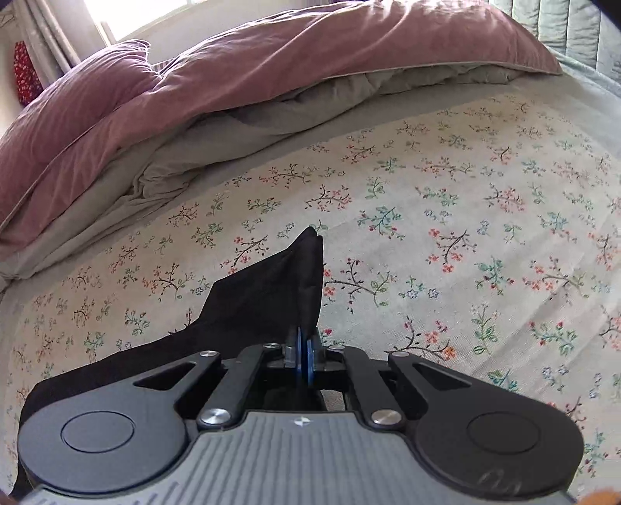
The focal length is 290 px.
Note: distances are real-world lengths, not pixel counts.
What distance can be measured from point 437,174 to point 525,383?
0.251 metres

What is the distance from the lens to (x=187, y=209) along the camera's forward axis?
388 mm

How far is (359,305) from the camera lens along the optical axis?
0.769 feet

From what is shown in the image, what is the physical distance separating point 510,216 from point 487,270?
3.35 inches

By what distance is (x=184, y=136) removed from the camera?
401mm

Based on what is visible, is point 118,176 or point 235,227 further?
point 118,176

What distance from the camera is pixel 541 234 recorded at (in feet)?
0.725

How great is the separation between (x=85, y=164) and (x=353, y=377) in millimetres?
529

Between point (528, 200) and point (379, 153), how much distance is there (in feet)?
0.672

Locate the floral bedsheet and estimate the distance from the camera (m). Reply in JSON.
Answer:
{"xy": [446, 217], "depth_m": 0.265}

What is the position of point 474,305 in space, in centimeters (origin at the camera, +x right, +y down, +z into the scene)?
(14.1, 3.3, 20.4)

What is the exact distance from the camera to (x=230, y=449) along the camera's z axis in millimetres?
48

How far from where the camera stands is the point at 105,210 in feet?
1.391

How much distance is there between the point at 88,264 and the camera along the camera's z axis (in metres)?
0.391

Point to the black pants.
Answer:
(268, 287)

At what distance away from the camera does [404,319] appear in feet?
0.706

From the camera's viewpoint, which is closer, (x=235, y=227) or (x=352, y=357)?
(x=352, y=357)

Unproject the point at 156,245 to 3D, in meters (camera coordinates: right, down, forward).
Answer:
(-0.201, -0.026, 0.361)

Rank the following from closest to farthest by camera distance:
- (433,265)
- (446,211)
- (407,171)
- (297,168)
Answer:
(433,265) < (446,211) < (407,171) < (297,168)
